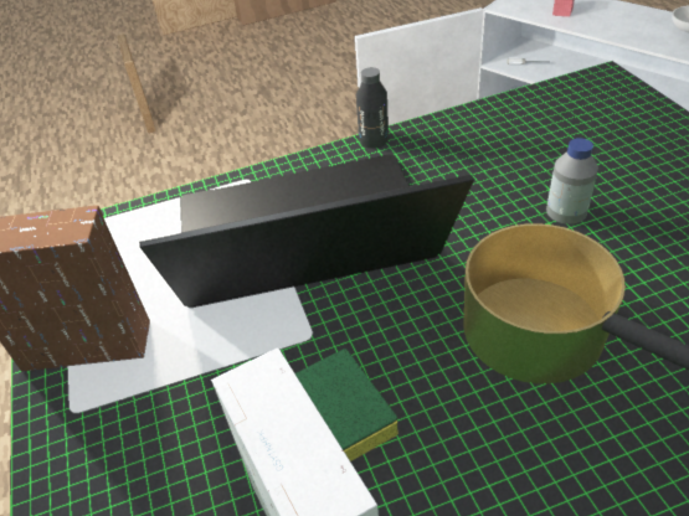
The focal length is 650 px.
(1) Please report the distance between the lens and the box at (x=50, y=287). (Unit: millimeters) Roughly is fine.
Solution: 711 mm
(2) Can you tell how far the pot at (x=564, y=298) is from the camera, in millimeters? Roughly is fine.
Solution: 829 mm
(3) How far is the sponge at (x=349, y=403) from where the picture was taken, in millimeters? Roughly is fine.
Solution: 704 mm
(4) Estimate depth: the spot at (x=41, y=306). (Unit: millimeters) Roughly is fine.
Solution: 732 mm
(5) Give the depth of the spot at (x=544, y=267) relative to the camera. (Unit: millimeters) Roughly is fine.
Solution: 838 mm
